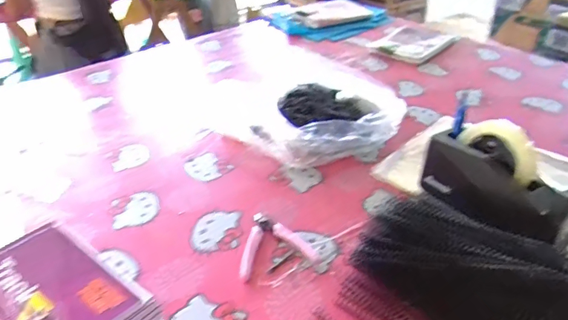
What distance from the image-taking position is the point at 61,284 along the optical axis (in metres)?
0.378

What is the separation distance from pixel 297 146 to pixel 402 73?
1.556ft

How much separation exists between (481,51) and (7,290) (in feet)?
3.684

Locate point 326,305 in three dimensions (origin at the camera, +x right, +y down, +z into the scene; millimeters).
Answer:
(50, 170, 527)

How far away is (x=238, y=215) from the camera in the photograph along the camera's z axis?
2.209ft

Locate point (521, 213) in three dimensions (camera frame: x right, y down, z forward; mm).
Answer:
(298, 68, 569)

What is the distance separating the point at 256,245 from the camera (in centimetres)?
60.5

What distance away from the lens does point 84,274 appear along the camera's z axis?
1.267 feet

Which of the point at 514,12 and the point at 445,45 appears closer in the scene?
the point at 445,45

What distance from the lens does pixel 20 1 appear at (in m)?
1.728

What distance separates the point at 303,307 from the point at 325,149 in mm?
298

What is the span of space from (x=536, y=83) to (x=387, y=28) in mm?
462

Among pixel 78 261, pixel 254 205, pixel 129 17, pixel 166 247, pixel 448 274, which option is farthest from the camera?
pixel 129 17

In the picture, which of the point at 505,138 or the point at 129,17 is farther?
the point at 129,17

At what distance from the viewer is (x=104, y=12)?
5.566 feet

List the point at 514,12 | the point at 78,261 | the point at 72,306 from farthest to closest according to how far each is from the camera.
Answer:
1. the point at 514,12
2. the point at 78,261
3. the point at 72,306

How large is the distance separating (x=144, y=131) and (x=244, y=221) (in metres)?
0.369

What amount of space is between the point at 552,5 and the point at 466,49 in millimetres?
1051

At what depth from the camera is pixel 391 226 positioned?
533mm

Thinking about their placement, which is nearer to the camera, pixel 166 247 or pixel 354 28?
pixel 166 247

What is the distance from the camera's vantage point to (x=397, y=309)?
521 millimetres

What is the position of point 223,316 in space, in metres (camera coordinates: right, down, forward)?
(-0.070, 0.181, 0.521)

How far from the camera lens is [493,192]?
590 mm
